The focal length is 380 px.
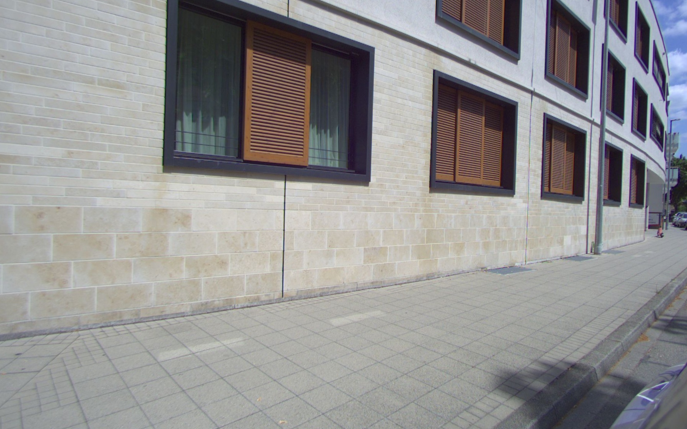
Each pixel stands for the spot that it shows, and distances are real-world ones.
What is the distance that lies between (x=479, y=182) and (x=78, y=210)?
701 cm

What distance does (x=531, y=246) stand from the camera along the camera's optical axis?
9.27 meters

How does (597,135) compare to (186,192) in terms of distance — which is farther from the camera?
(597,135)

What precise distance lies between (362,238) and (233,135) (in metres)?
2.43

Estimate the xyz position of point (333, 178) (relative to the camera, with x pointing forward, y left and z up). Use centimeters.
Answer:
(565, 14, 51)

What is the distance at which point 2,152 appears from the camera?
11.6 feet

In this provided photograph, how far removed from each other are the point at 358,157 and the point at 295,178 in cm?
137

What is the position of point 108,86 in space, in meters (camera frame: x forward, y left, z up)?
(3.99, 2.48, 1.30)

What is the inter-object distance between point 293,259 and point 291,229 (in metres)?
0.41

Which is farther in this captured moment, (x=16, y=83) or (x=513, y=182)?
(x=513, y=182)

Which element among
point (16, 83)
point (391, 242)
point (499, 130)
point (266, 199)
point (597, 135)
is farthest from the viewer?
point (597, 135)

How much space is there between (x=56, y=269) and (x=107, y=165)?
1.12 metres

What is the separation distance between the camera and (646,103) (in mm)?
17321

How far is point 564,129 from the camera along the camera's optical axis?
1077cm

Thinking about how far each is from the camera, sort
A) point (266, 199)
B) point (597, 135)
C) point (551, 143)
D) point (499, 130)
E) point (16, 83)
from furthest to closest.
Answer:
point (597, 135), point (551, 143), point (499, 130), point (266, 199), point (16, 83)

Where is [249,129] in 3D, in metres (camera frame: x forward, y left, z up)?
(5.04, 1.26, 1.09)

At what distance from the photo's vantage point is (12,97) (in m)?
3.57

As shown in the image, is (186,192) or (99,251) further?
(186,192)

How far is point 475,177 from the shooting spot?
26.3 ft

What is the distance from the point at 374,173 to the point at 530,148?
5.21 metres

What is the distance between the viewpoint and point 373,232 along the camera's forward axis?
6121 millimetres

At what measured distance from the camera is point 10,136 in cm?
359

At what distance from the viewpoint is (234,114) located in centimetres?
537
